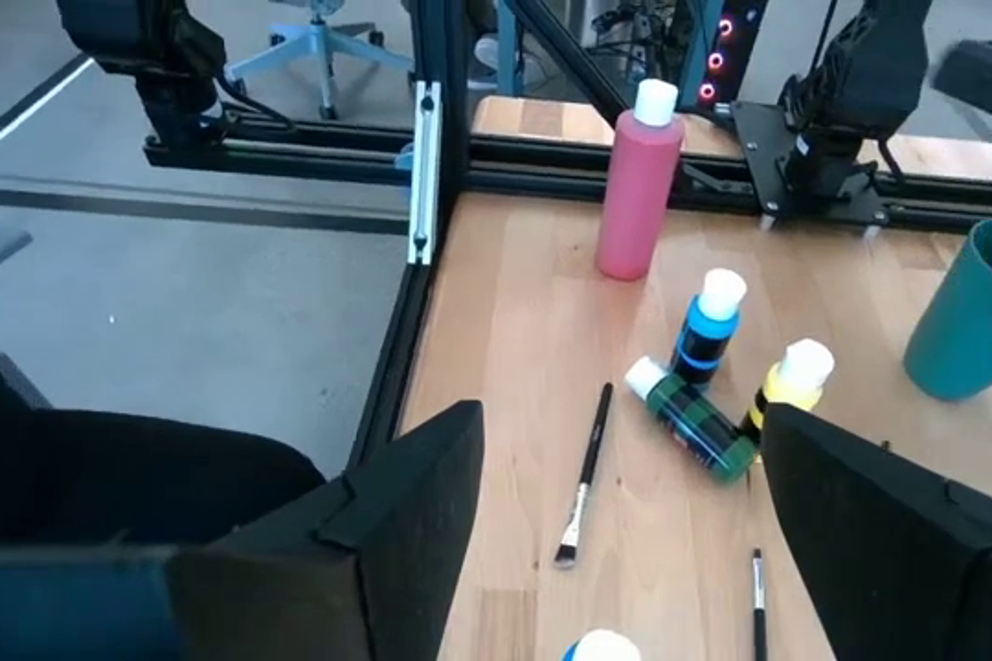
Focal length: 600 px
Prompt: From the middle of the image, which direction, left or right, should a sideways sweep go so that it reaches the border having never met the blue bottle at x=713, y=313?
Response: left

Prompt: If the wrist camera were remounted upside down, on which side of the gripper would the blue bottle at x=713, y=313 show up in its photos, left or right?
Response: left

